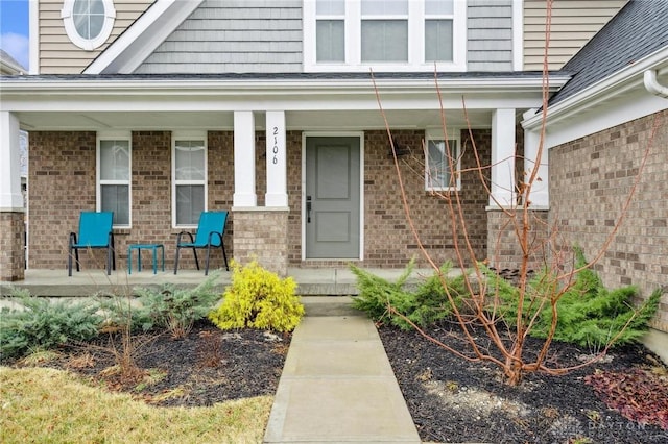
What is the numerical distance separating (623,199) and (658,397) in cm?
195

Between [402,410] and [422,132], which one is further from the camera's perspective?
[422,132]

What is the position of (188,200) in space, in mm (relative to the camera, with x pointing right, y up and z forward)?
(-2327, 342, 7379)

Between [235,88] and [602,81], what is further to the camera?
[235,88]

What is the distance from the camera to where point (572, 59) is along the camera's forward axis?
22.8 ft

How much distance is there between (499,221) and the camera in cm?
580

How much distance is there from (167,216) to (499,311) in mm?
5243

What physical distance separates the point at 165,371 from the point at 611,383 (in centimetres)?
332

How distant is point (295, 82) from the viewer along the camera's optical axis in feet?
18.6

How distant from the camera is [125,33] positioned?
6809 mm

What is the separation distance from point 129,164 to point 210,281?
139 inches

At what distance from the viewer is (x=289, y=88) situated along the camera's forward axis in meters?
5.72

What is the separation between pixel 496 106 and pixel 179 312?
4.50 m

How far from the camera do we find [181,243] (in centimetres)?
715

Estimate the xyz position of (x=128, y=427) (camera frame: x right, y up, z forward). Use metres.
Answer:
(-1.21, -1.21, 2.72)

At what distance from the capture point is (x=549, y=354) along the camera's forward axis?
398cm

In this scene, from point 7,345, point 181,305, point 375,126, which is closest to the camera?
point 7,345

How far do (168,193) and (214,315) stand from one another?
3.19m

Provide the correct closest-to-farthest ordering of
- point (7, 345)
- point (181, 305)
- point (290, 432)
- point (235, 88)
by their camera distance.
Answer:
point (290, 432) → point (7, 345) → point (181, 305) → point (235, 88)

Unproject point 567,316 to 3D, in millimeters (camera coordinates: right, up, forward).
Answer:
(2057, -833, 4070)

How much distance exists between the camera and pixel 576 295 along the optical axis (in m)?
4.53

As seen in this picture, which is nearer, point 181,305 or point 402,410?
point 402,410

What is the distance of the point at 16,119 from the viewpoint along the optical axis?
239 inches
